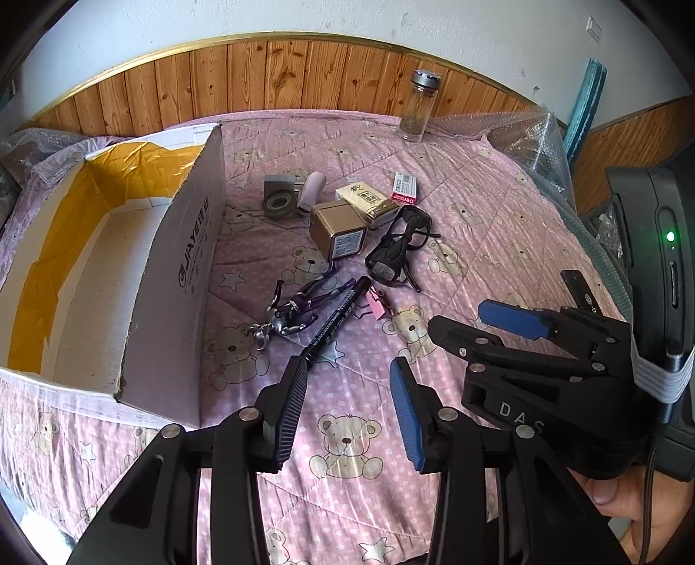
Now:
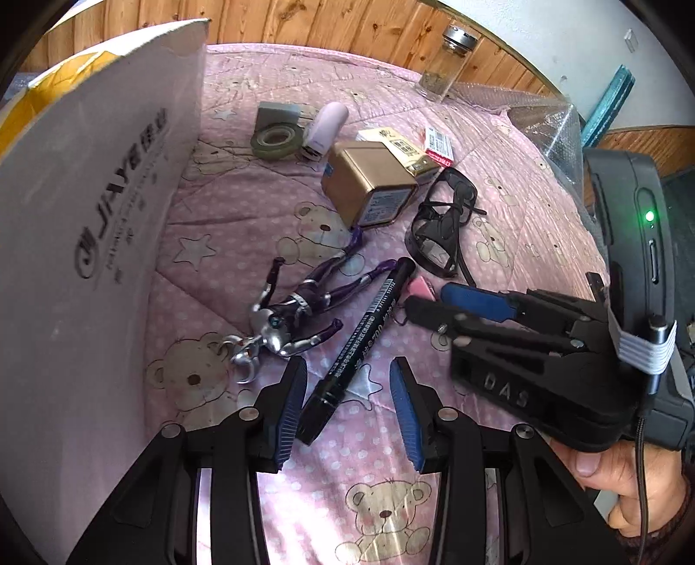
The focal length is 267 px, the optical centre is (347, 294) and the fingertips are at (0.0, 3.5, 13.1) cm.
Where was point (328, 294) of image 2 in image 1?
[310, 300]
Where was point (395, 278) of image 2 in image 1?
[355, 289]
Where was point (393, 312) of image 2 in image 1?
[353, 310]
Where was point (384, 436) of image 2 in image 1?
[345, 384]
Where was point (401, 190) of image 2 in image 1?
[355, 232]
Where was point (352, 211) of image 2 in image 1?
[326, 250]
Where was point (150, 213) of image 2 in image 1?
[205, 258]
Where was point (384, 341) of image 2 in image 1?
[346, 327]
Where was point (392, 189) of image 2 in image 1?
[348, 233]
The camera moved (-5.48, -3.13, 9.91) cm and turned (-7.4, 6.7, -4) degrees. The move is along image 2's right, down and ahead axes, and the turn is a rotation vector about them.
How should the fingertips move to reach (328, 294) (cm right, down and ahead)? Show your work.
Match in image 1: (310, 300)
Lens distortion: small
Corrected for the turn = (310, 300) rotated by (7.4, -6.7, 4) degrees = (278, 261)
Shift in x = 278 - 328 = -50 px
Pixels from centre = 278 - 347 = -69 px
Depth = (focal length * move right - pixels from centre * move ahead) / shift = (267 * (-5.48) - (-69) * 9.91) / (-50) = (-1463.16 - (-683.79)) / (-50) = -779.37 / (-50) = 15.6 cm
Right of the camera = (x - centre x) * depth / focal length = (328 - 347) * 15.6 / 267 = -1.1 cm
Down from the camera = (y - centre y) * depth / focal length = (294 - 294) * 15.6 / 267 = 0.0 cm
From the fingertips = (right, down, depth) - fingertips = (-1.1, 0.0, 15.6) - (0.0, 3.5, 13.1) = (-1.1, -3.5, 2.5) cm
Is that point where the fingertips would close? no
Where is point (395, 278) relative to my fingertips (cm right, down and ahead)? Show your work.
Match in image 1: (355, 289)
Lens distortion: small
Corrected for the turn = (355, 289) rotated by (7.4, -6.7, 4) degrees = (325, 254)
Shift in x = 325 - 395 = -70 px
Pixels from centre = 325 - 347 = -22 px
Depth = (focal length * move right - pixels from centre * move ahead) / shift = (267 * (-5.48) - (-22) * 9.91) / (-70) = (-1463.16 - (-218.02)) / (-70) = -1245.14 / (-70) = 17.8 cm
Right of the camera = (x - centre x) * depth / focal length = (395 - 347) * 17.8 / 267 = 3.2 cm
Down from the camera = (y - centre y) * depth / focal length = (278 - 294) * 17.8 / 267 = -1.1 cm
From the fingertips = (right, down, depth) - fingertips = (3.2, -1.1, 17.8) - (0.0, 3.5, 13.1) = (3.2, -4.6, 4.7) cm
Is that point where the fingertips would close? no
